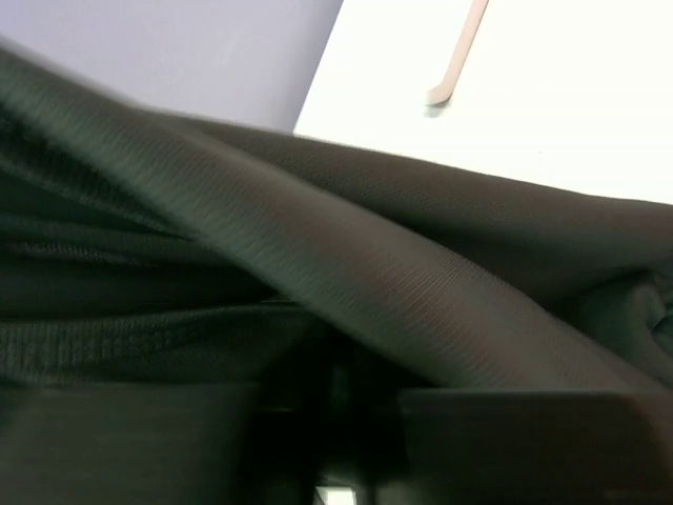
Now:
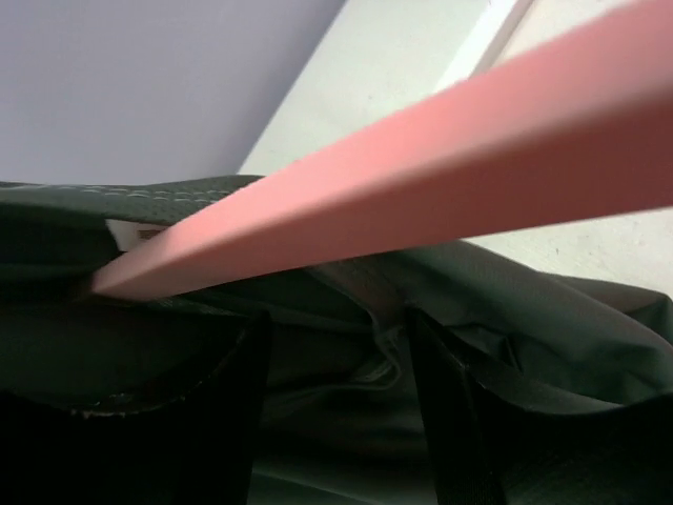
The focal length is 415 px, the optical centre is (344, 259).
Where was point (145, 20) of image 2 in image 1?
[162, 78]
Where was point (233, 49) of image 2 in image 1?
[246, 85]
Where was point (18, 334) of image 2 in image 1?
out of view
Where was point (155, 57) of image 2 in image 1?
[176, 109]
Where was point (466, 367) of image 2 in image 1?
on the gripper
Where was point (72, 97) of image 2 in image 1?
hidden
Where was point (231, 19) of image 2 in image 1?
[238, 58]
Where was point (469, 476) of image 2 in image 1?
on the gripper
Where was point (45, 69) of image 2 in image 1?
hidden
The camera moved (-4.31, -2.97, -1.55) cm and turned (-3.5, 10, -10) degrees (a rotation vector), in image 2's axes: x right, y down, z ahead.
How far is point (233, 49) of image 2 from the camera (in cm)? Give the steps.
Same point in image 1: (246, 85)
Lens distortion: small
Without the rotation = (246, 85) rotated by (3.5, -10, 10) degrees = (199, 22)
Parallax in x = 199 − 233 = -34 px
Pixels from centre = 199 − 344 = -145 px
Depth = (focal length × move right − pixels from centre × move ahead) / parallax = (415 × (-4.31) − (-145) × (-1.55)) / (-34) = (-1788.65 − 224.75) / (-34) = -2013.4 / (-34) = 59.2 cm
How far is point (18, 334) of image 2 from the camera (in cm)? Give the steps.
Same point in image 1: out of view, so can't triangulate
Depth by eye ≈ 12.7 cm
